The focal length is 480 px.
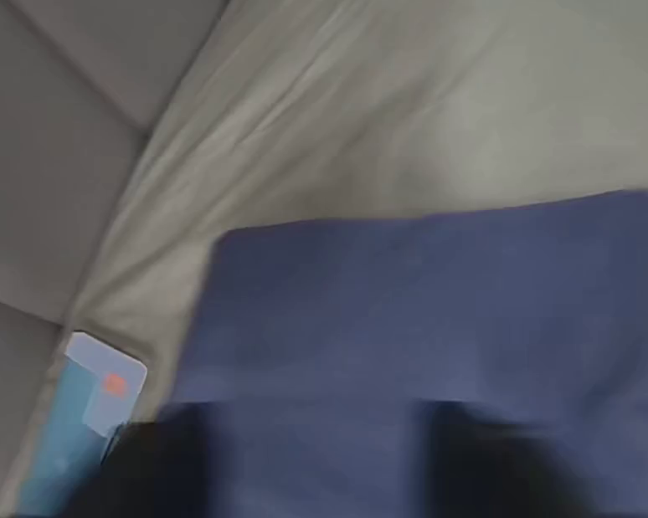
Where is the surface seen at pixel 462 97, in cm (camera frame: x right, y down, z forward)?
(8.0, -9.2, 25.6)

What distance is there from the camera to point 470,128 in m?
0.248

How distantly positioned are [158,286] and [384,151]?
16.0 centimetres

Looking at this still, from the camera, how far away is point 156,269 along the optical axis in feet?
0.963

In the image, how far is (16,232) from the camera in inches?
10.54

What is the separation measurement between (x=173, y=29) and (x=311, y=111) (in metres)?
0.161

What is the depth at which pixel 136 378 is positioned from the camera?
0.847ft

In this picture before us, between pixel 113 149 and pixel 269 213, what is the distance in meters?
0.146

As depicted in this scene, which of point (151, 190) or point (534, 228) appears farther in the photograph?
point (151, 190)

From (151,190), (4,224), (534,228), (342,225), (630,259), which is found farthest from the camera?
(151,190)

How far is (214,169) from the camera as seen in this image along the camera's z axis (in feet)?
1.011

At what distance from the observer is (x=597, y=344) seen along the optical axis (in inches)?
6.78

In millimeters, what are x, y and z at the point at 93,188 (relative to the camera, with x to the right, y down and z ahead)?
(-168, -49, 318)

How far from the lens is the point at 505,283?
0.642 ft

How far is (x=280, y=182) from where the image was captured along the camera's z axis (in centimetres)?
28.3

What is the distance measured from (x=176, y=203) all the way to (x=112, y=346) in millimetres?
103

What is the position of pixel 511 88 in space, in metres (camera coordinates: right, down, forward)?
(0.107, -0.095, 0.246)

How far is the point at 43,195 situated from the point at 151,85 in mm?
126

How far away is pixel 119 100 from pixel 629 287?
1.130 feet

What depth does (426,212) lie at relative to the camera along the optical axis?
24.0 centimetres

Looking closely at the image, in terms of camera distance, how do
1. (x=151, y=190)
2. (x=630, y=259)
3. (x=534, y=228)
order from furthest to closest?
(x=151, y=190)
(x=534, y=228)
(x=630, y=259)

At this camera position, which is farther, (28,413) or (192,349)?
(28,413)
